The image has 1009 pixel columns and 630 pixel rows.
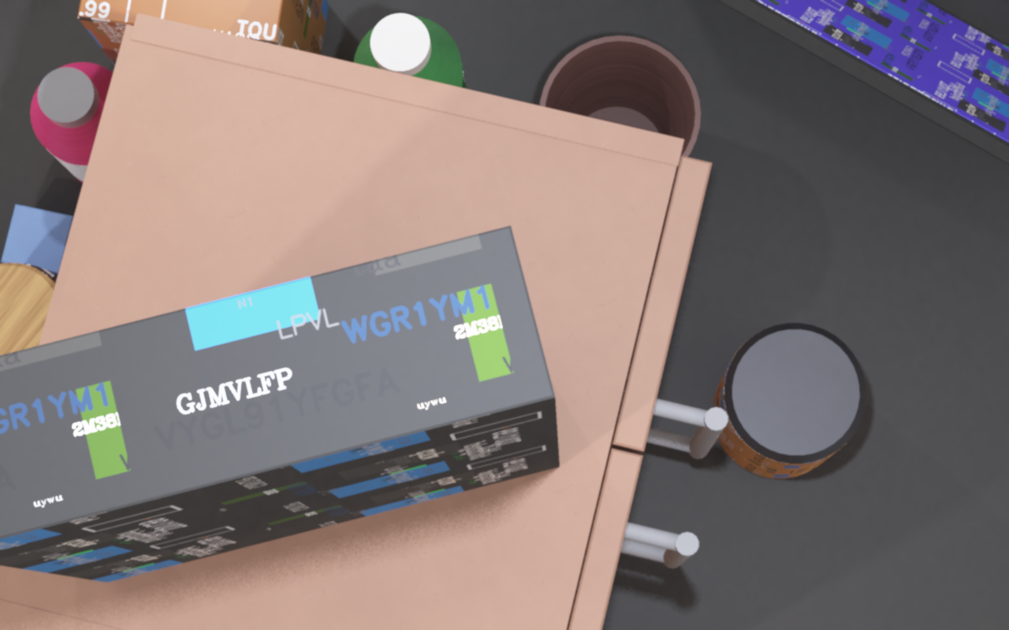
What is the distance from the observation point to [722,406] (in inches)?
48.65

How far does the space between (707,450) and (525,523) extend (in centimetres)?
20.6

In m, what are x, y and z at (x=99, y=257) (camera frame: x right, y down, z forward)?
(-0.181, -0.026, 1.043)

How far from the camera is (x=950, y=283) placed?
1.330 m

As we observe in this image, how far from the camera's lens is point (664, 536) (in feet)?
3.584

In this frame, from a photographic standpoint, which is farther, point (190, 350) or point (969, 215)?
point (969, 215)

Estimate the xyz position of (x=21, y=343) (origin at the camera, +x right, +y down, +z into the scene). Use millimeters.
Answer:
(-254, 15, 1231)

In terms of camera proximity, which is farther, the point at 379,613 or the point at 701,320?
the point at 701,320

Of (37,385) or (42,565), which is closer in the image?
(37,385)

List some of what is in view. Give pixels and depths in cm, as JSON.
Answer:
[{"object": "box", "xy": [273, 413], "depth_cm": 74.9}, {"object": "can", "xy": [790, 400], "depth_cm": 121.3}]

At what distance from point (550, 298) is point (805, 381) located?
0.751ft

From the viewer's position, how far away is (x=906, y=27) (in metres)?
1.255

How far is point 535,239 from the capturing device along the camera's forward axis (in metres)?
1.038

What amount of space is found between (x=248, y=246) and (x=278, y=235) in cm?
1.4

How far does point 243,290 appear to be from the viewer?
3.408ft

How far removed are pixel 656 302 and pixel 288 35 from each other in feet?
0.995

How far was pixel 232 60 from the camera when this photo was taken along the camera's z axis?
1.054m

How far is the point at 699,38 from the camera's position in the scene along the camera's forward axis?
1355 millimetres
